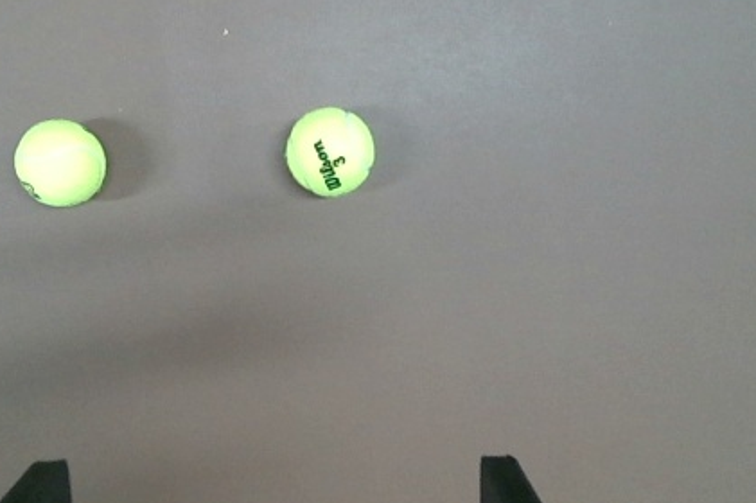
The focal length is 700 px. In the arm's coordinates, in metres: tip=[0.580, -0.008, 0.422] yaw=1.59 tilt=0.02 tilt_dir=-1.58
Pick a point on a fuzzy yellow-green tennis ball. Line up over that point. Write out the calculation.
Fuzzy yellow-green tennis ball: pixel (60, 158)
Where the gripper would land: (312, 229)
Error right in the picture ≈ -0.186 m
Error up in the picture ≈ 0.064 m
Picture right, in the arm's axes = (cos(yaw), sin(yaw)) = (cos(1.59), sin(1.59)) = (-0.019, 1.000)
Picture up, in the arm's axes = (-sin(yaw), cos(yaw)) = (-1.000, -0.019)
Move = error right · picture right + error up · picture up = -0.186 · (-0.019, 1.000) + 0.064 · (-1.000, -0.019) = (-0.060, -0.187) m
Target = tip + move = (0.580, -0.008) + (-0.060, -0.187) = (0.520, -0.195) m
Distance to move = √((-0.060)² + (-0.187)²) = 0.196 m
Lined up before the move (within 0.02 m)? 0.196 ≥ 0.02, so no
